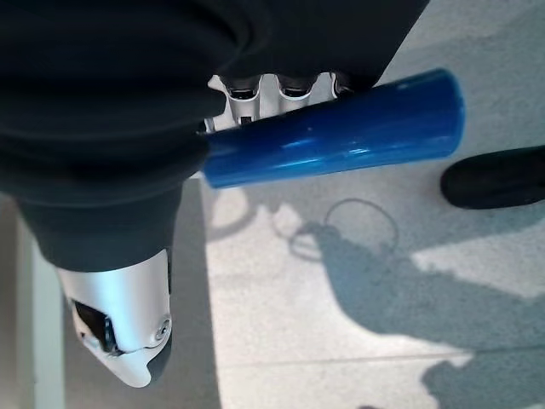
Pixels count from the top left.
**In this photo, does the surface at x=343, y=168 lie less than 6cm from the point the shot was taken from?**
Nope.

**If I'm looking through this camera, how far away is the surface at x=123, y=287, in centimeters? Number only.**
9

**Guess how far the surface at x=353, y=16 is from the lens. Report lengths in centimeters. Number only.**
6

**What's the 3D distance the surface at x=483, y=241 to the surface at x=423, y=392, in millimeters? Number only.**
226

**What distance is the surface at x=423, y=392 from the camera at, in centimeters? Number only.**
37

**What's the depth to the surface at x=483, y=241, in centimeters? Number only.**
37

